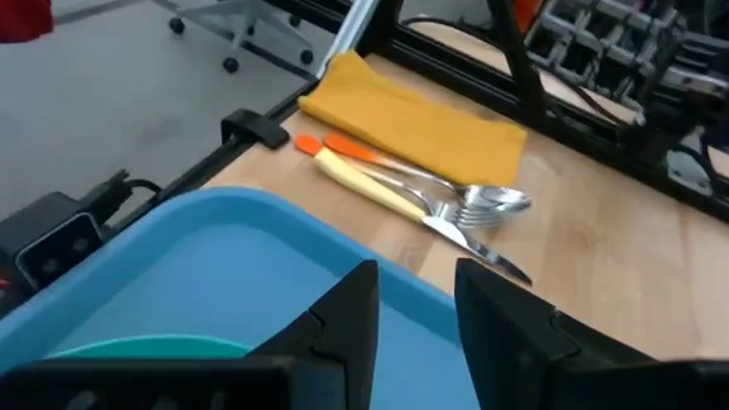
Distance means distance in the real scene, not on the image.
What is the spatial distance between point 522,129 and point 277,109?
0.946ft

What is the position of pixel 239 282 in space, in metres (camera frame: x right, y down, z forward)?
(-0.084, 0.053, 0.280)

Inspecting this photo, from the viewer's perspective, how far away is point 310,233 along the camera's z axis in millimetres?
301

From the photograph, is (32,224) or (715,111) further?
(715,111)

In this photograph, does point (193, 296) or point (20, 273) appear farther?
point (193, 296)

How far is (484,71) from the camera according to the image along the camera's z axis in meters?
0.529

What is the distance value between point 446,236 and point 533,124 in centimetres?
23.3

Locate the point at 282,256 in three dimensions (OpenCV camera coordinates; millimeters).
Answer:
(-59, 37, 302)

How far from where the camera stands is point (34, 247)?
8.51 inches

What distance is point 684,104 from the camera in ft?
0.979

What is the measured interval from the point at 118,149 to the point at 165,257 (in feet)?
4.356

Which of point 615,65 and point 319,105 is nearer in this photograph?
point 319,105

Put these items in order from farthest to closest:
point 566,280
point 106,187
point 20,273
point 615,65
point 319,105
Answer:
point 615,65
point 319,105
point 566,280
point 106,187
point 20,273

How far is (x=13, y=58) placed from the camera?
1572 mm

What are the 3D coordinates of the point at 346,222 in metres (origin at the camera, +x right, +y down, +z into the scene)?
(-0.015, 0.014, 0.336)

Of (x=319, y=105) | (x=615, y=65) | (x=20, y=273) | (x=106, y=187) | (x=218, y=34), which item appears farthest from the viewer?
(x=218, y=34)

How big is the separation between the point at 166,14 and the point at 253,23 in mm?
451

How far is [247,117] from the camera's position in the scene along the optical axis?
387 mm

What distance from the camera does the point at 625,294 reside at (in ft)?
1.156

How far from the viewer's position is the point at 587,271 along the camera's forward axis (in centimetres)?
35.9

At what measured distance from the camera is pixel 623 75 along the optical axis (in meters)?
1.713

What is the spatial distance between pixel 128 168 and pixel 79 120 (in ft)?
0.978

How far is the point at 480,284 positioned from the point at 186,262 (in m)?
0.244
